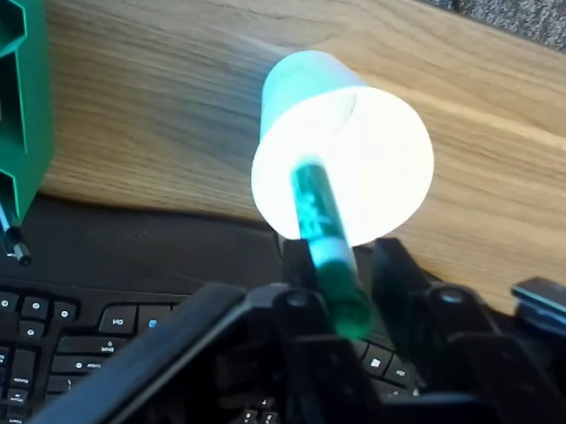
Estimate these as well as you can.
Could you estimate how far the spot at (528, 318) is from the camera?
0.122 metres, roughly.
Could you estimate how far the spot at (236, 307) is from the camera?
0.123 metres, roughly.
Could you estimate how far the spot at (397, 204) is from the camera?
0.279 metres, roughly.
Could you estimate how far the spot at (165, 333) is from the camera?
0.112 metres, roughly.
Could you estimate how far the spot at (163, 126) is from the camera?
0.356 metres, roughly.
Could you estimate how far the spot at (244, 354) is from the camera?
0.111 metres, roughly.
